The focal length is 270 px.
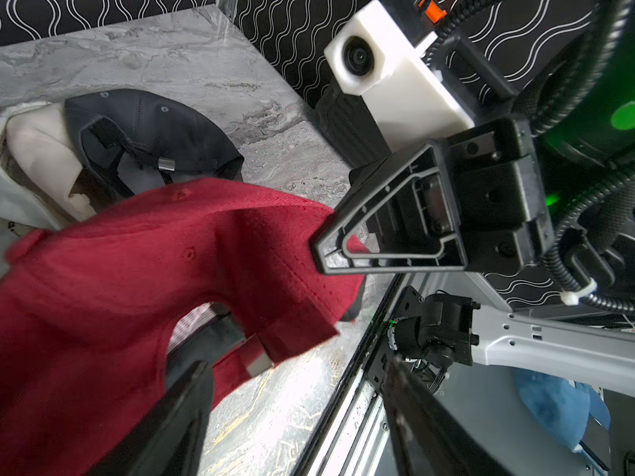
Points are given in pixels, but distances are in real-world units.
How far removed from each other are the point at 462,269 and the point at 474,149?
0.205ft

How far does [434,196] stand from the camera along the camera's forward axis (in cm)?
15.0

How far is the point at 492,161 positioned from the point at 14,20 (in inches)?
25.62

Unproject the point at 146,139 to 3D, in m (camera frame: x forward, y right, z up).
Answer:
(0.334, -0.228, 0.123)

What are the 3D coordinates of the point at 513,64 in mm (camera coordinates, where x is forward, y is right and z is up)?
(421, 301, 251)

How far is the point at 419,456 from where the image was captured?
81mm

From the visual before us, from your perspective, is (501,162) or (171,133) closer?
(501,162)

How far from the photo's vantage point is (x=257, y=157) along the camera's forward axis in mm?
501

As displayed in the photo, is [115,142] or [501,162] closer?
[501,162]

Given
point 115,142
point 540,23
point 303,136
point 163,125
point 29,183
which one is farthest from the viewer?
point 303,136

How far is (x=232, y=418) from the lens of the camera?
1.133 feet

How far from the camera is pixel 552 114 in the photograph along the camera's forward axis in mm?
142

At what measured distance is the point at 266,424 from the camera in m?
0.362

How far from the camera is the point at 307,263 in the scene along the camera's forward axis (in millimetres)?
128

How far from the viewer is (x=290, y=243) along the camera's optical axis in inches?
4.98

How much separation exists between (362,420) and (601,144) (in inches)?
16.53

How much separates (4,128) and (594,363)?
0.625 meters

